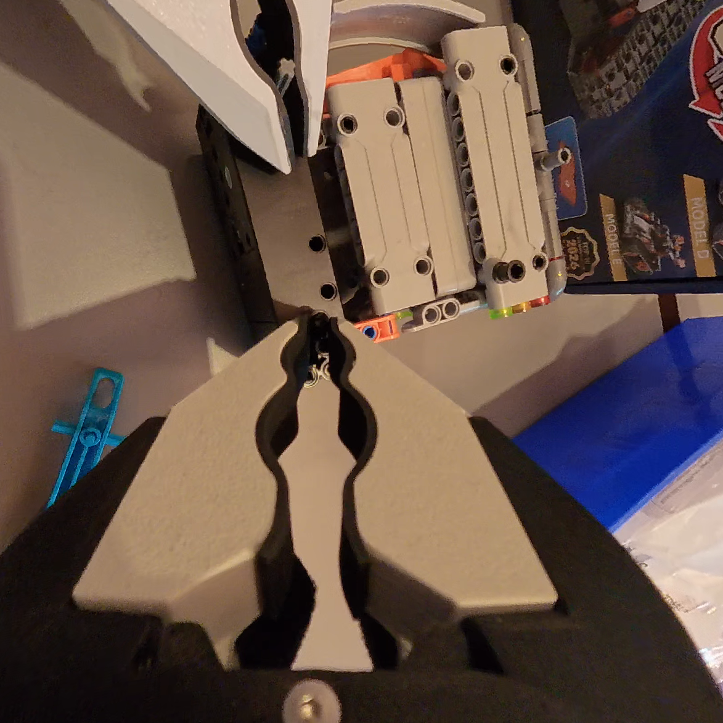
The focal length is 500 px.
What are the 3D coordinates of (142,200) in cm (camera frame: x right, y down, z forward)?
(-9.3, -6.7, 20.0)

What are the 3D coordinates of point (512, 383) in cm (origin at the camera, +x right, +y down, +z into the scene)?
(9.0, 1.5, 31.7)

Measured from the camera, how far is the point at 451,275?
0.175 meters

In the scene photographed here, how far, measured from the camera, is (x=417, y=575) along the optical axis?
67 mm

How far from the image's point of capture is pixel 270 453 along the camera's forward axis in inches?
3.36

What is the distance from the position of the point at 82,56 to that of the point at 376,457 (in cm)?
20.1

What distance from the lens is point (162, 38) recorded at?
108mm

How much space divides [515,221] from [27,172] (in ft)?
0.591

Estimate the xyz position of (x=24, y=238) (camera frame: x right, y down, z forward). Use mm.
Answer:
(-131, -47, 180)

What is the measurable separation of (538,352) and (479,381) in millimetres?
50

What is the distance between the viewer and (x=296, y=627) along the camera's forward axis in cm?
25.1

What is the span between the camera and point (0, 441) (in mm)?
180

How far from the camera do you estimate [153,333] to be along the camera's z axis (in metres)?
0.207

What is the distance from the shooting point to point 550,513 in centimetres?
7.8

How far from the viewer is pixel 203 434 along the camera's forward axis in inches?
3.43

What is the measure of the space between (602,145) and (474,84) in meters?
0.138
